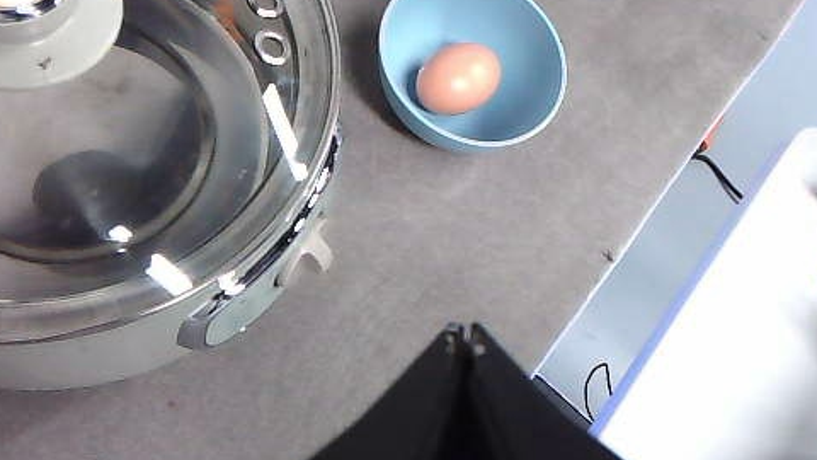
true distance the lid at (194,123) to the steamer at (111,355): 126 mm
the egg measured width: 53 mm
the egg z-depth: 478 mm
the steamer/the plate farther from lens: the plate
